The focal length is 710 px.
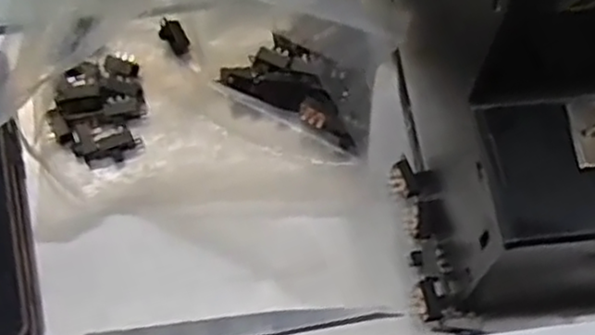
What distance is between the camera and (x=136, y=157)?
1.100 ft

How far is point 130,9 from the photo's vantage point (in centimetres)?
35.2

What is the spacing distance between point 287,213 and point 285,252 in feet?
0.062

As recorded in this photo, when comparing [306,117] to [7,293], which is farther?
[306,117]

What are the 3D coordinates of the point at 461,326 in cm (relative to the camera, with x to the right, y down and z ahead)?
(6.7, 6.5, 29.3)

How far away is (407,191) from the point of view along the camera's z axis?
31.9 cm

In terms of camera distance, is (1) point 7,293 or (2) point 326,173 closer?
(1) point 7,293

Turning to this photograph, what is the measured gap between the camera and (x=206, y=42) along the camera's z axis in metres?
0.355

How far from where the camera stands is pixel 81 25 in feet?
1.136

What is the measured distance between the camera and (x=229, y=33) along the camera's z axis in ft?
1.166

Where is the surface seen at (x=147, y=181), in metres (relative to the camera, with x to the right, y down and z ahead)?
(-0.068, 0.006, 0.319)

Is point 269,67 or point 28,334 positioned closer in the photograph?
point 28,334

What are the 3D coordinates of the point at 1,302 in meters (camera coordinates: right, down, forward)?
(-0.121, 0.055, 0.284)

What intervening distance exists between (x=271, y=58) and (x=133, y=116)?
7.2cm

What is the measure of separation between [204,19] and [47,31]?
76mm

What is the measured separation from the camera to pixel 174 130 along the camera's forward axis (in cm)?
34.4

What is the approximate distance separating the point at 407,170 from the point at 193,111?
10.7 centimetres

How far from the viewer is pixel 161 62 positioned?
352mm

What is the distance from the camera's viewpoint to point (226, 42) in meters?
0.355

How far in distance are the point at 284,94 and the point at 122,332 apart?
0.432 feet
